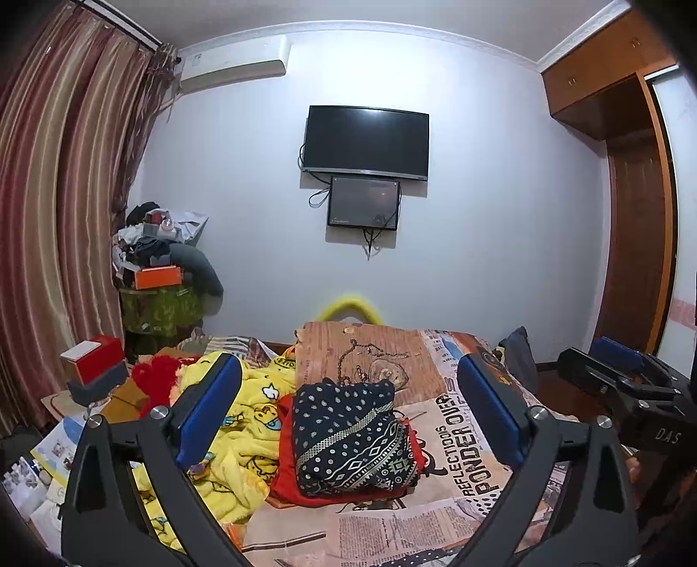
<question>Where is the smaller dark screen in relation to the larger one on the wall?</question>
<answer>The smaller screen is directly below the larger one.</answer>
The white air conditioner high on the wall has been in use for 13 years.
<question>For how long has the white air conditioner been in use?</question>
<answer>13 years</answer>
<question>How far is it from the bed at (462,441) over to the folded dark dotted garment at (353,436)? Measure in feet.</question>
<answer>0.8</answer>
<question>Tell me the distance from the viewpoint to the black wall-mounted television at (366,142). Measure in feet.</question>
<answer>4.5</answer>
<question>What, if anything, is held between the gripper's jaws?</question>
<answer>The gripper's jaws are open and don't appear to be holding anything.</answer>
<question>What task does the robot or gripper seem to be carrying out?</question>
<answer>It seems to be folding or stacking clothes on a bed.</answer>
